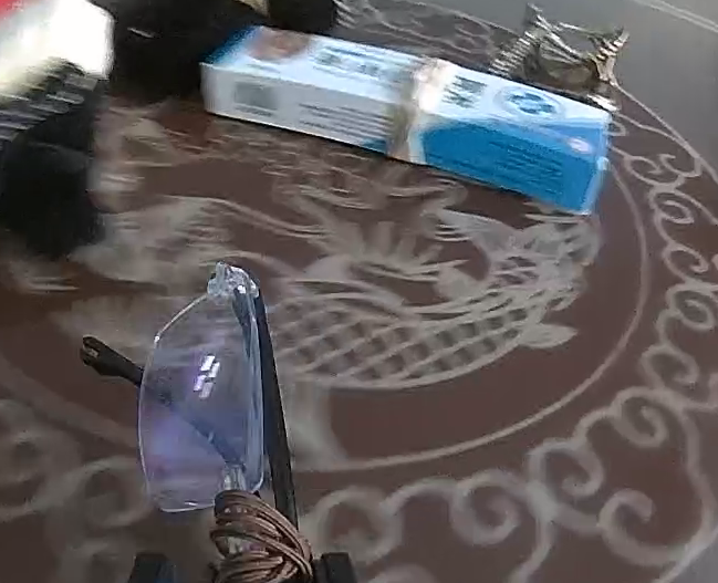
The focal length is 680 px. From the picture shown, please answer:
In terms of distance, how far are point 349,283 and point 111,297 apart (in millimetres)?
71

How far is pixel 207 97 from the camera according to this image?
0.262 m

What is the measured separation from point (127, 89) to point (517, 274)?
182 mm

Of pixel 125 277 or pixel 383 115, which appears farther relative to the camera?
pixel 383 115

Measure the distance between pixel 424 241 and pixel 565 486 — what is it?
0.300 ft

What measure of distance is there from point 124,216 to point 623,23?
12.88 inches

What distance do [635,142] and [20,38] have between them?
10.01 inches

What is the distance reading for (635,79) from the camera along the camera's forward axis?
326 millimetres

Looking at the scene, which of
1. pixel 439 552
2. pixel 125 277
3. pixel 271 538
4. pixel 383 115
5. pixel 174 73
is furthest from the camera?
pixel 174 73

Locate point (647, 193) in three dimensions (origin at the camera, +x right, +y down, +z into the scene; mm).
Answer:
(117, -42, 256)

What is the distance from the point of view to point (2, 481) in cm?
14.9

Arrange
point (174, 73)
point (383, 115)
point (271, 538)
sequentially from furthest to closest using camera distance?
1. point (174, 73)
2. point (383, 115)
3. point (271, 538)

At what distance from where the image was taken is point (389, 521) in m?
0.154

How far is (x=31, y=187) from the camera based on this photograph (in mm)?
200

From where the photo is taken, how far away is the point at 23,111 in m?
0.197

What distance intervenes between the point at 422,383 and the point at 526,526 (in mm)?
47

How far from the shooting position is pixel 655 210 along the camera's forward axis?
248mm

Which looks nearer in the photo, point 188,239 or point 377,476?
point 377,476

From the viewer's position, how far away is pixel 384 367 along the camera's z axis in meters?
0.185

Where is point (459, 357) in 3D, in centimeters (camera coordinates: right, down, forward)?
(2.8, 1.8, 18.9)

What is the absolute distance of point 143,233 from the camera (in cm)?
21.3

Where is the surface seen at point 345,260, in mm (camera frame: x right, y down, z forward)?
(-4, -10, 212)
